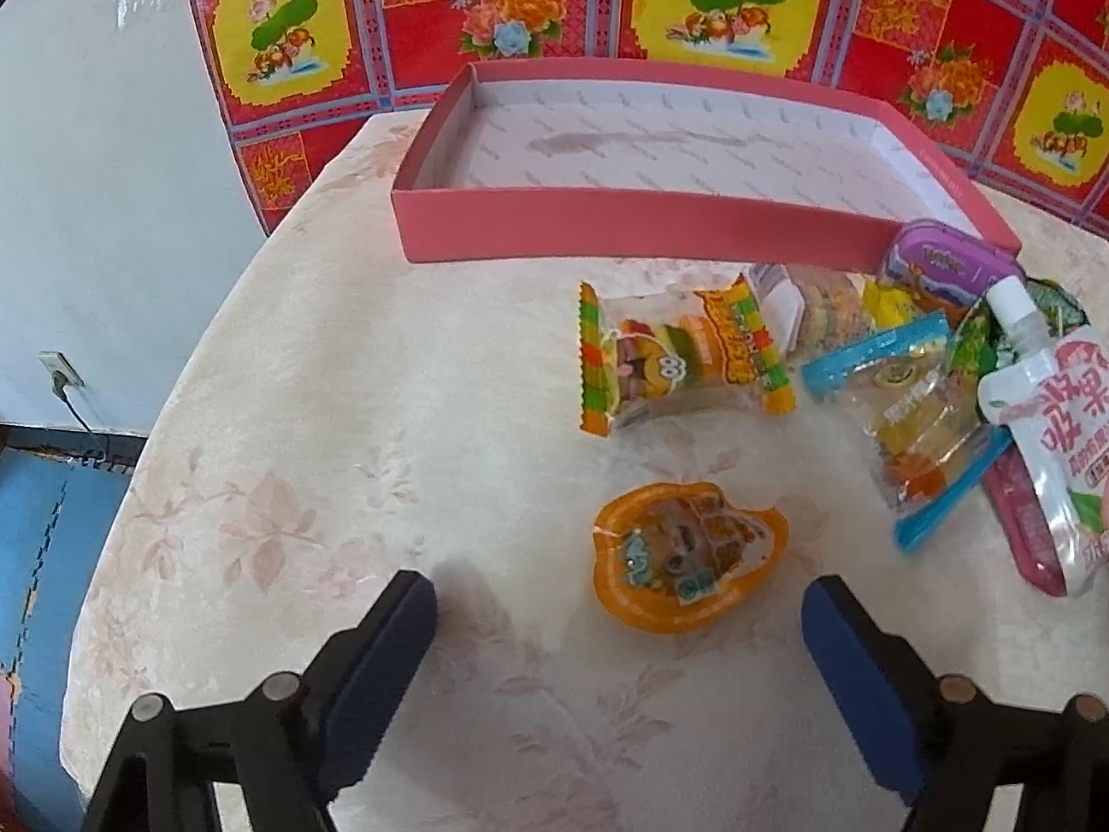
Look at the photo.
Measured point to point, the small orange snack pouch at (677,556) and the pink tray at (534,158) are 21.3 cm apart.
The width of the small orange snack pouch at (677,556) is 4.4 cm.
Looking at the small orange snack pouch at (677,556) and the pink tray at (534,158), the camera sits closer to the small orange snack pouch.
